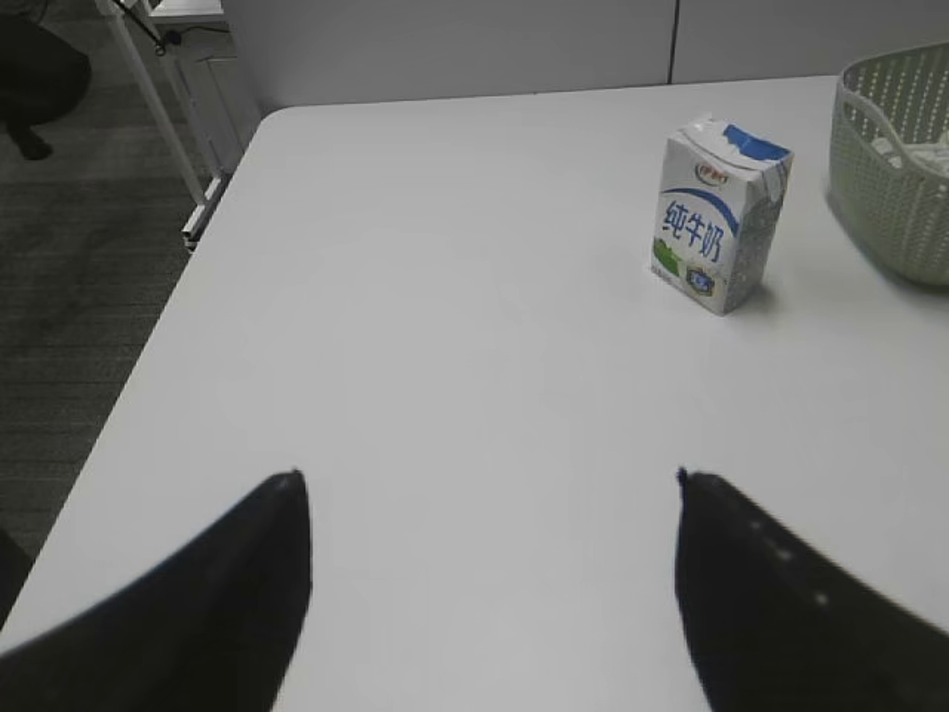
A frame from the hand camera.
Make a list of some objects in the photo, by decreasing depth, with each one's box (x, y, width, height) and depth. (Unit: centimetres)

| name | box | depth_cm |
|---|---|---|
| green plastic basket | [830, 43, 119, 243] | 42.6 |
| milk carton | [652, 116, 141, 198] | 40.2 |

